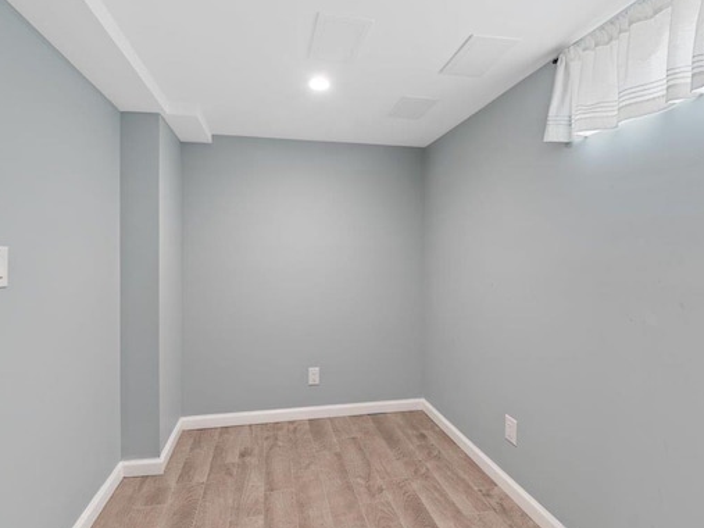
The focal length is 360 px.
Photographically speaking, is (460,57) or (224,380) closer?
(460,57)

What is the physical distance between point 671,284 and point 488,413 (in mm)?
1338

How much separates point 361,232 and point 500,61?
158cm

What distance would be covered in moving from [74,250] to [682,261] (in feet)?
7.81

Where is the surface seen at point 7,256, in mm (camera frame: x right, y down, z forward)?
(-1176, -26, 1146)

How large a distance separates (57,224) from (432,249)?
98.4 inches

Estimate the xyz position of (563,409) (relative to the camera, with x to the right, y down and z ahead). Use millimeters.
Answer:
(968, 674, 1765)

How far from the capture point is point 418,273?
3223 mm

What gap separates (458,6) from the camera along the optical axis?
4.70ft

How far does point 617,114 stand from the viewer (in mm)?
1483

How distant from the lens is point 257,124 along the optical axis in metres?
2.57

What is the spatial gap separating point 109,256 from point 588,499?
2.59 metres

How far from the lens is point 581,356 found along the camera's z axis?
1.67 meters

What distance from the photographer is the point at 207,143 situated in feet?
9.01

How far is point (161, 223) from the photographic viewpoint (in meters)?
2.17

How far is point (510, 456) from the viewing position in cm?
211

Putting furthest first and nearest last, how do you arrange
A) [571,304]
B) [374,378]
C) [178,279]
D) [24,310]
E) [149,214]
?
[374,378], [178,279], [149,214], [571,304], [24,310]

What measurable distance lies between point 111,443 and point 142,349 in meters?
0.54

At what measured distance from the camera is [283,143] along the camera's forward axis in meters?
2.90

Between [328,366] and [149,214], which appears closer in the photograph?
[149,214]

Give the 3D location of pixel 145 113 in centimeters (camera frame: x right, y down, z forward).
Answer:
(-126, -92, 211)

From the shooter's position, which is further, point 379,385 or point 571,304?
point 379,385

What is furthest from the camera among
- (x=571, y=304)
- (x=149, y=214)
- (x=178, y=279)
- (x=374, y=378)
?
(x=374, y=378)
